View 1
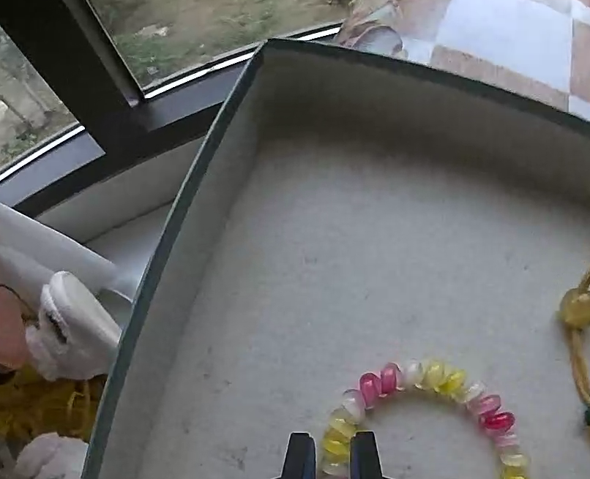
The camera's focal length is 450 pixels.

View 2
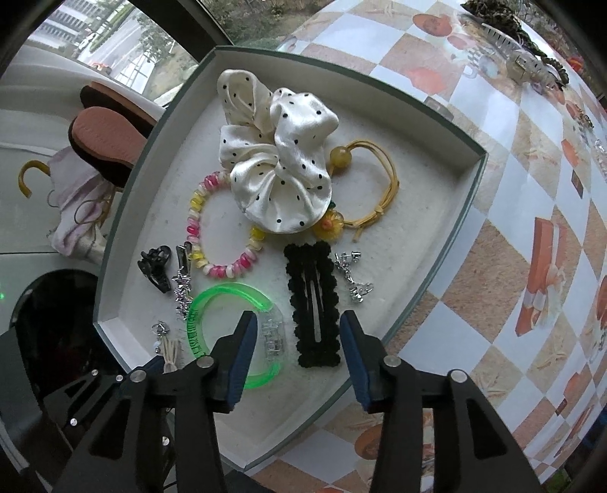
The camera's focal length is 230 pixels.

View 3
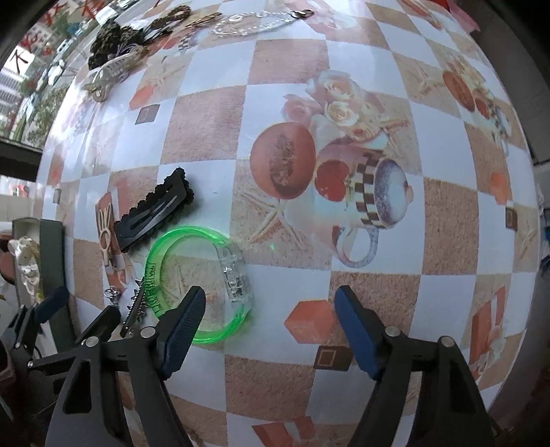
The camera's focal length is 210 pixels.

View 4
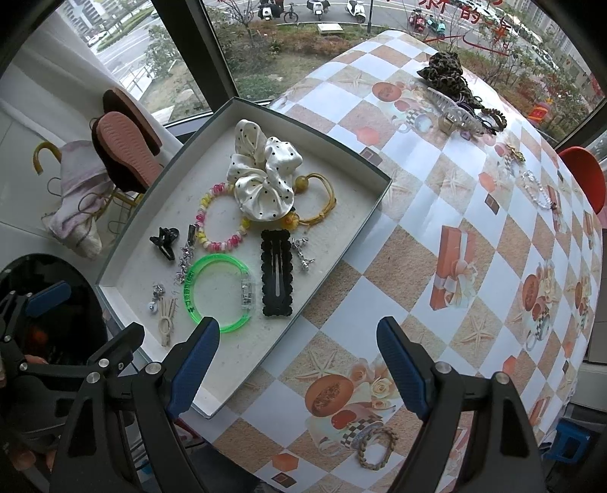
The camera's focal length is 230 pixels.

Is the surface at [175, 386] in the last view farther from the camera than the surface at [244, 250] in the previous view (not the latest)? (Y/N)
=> N.
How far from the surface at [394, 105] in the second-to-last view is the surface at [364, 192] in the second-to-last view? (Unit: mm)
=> About 79 mm.
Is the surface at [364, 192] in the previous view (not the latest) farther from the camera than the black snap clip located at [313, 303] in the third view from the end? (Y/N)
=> N.
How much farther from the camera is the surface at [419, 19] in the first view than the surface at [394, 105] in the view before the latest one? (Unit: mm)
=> 76 mm.
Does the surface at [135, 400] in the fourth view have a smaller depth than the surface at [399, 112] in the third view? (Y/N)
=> Y.
